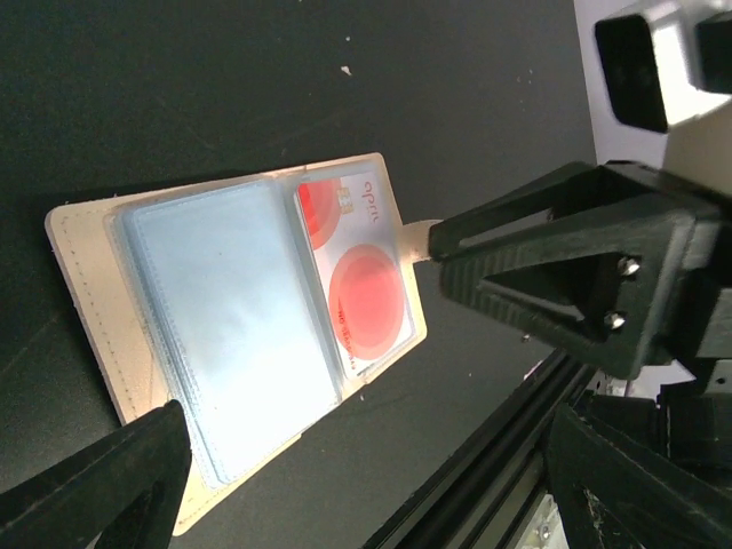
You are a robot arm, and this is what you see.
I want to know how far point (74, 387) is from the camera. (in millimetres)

125 mm

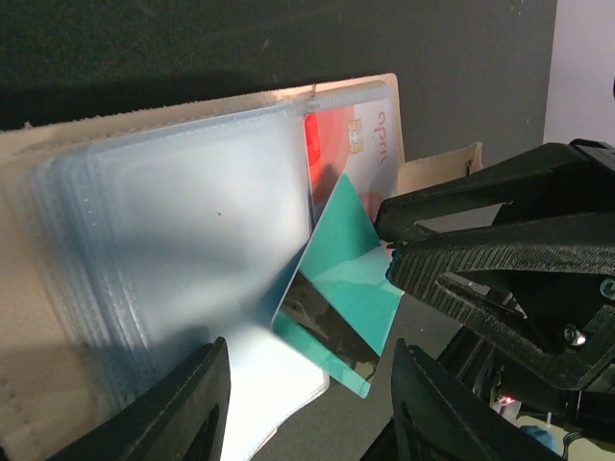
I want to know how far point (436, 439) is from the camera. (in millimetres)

66 mm

